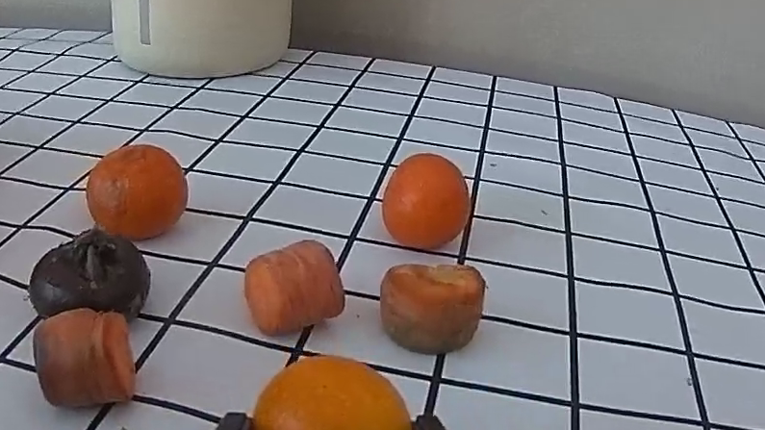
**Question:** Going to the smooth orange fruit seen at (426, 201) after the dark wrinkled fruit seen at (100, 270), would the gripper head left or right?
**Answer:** right

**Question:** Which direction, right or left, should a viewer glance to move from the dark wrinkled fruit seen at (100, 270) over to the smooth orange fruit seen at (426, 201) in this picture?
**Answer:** right

